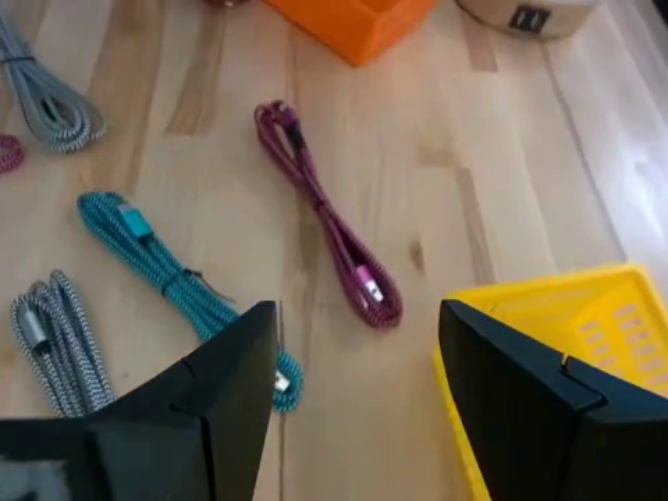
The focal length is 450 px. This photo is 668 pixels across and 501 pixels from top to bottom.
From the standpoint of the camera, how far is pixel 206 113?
1.008ft

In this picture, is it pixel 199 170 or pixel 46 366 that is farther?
pixel 199 170

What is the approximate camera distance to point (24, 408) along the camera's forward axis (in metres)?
0.213

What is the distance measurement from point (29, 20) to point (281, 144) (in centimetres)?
21.3

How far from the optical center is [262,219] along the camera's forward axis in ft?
0.908

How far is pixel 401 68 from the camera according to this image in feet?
1.160

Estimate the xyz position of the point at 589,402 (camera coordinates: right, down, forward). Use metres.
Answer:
(0.036, 0.021, 0.063)

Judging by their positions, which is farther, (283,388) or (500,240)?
(500,240)

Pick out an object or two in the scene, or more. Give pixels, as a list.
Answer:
- magenta cable (326, 230)
- teal cable (163, 269)

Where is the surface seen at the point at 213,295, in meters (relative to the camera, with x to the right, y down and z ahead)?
(-0.065, 0.024, 0.244)

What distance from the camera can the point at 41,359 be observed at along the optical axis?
0.715 ft

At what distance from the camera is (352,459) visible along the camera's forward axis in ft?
0.737

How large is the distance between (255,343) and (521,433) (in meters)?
0.048

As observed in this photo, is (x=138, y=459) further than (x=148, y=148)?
No

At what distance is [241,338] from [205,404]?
0.078ft

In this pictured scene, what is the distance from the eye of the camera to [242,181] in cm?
28.7

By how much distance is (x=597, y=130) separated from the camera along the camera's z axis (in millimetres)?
354

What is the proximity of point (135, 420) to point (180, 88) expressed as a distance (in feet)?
0.993
